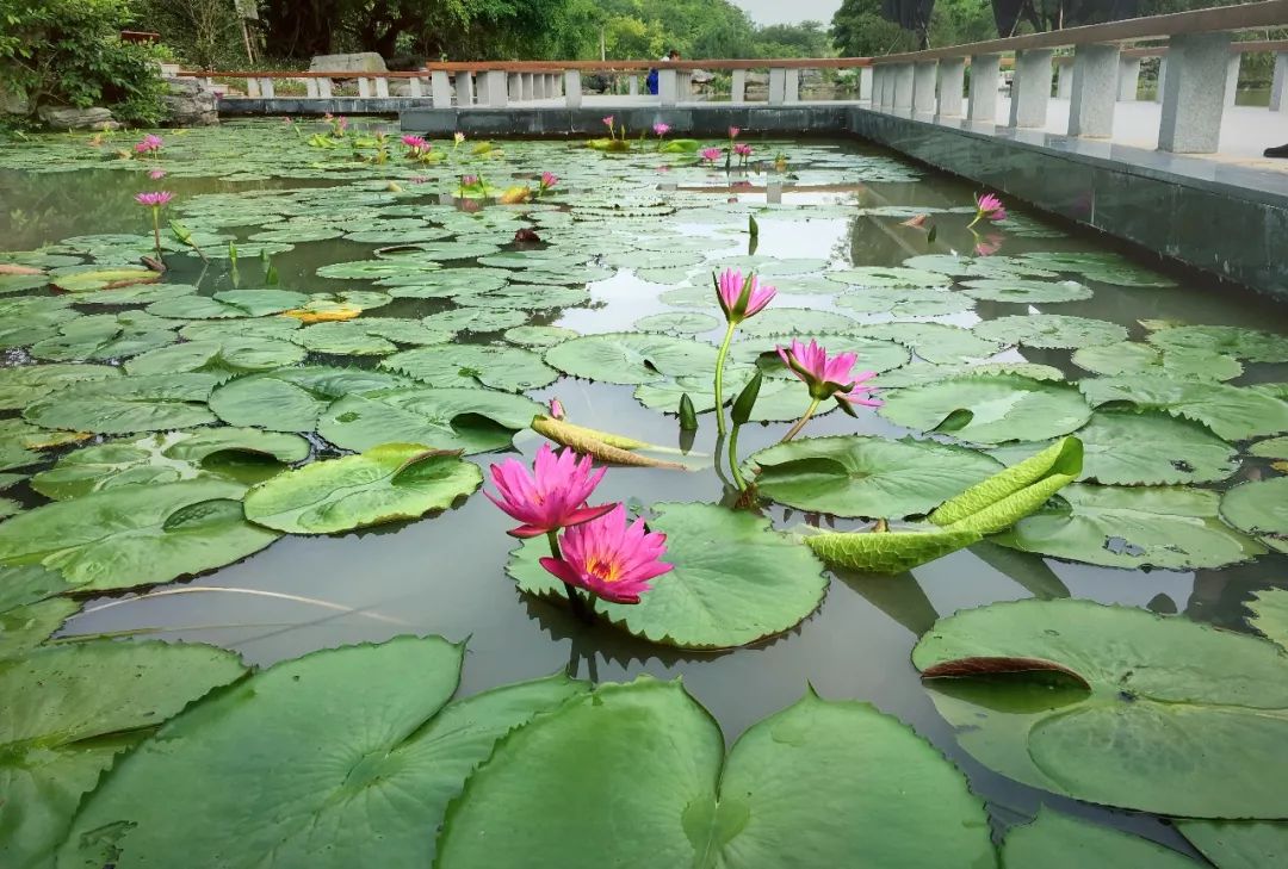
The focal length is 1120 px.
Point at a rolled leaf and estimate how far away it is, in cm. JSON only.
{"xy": [1013, 491], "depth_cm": 112.8}
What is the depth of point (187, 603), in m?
1.09
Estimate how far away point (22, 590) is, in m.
1.09
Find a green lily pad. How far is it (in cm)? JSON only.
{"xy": [705, 581], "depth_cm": 107.4}
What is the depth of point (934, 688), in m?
0.96
